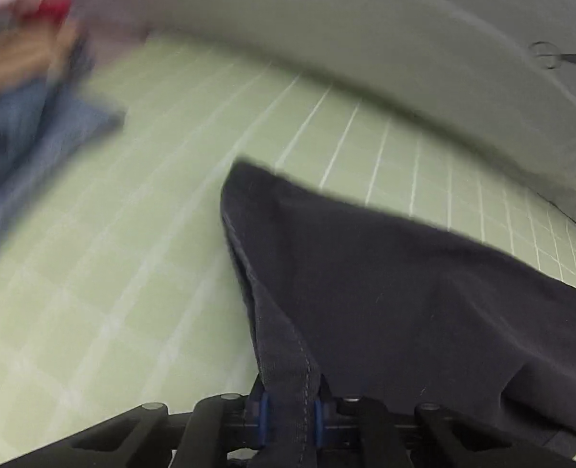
Looking at this photo, what's the depth of pixel (x=129, y=92)? Reply in plain English.
14.6 inches from the camera.
Looking at this photo, what's the depth of pixel (x=450, y=58)? Reply in plain English.
10.5 inches from the camera.
Looking at this photo, what's the depth of pixel (x=203, y=168)? Reply in plain English.
11.6 inches from the camera.
Looking at this photo, what's the depth of pixel (x=146, y=330)? Reply in plain English.
7.6 inches from the camera.
Looking at this photo, what's the depth of pixel (x=418, y=177)? Reply in plain English.
13.9 inches from the camera.
Looking at this photo, what's the depth of pixel (x=70, y=327)? Reply in plain English.
7.2 inches from the camera.
I want to know how far pixel (x=418, y=177) is from pixel (x=450, y=58). Reply in plain English.
approx 5.2 inches
Say whether pixel (x=169, y=218) is located less than 23 inches from the camera that shot this. Write 1 for yes and 0 for no.
1
